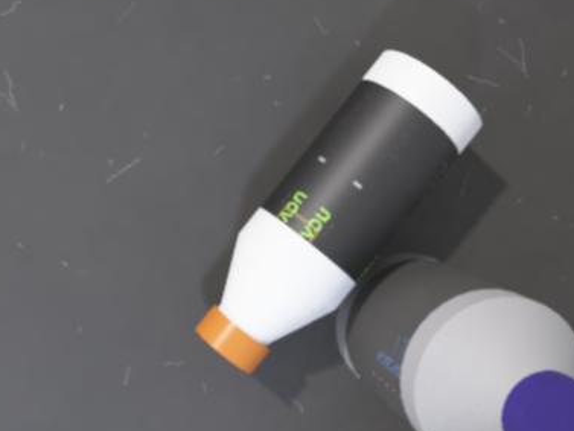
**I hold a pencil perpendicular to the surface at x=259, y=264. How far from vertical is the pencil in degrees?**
48

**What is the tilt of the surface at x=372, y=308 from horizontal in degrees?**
90

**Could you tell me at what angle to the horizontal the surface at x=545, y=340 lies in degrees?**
55

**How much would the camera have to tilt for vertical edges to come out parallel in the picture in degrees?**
75

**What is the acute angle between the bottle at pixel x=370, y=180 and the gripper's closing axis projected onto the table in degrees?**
50

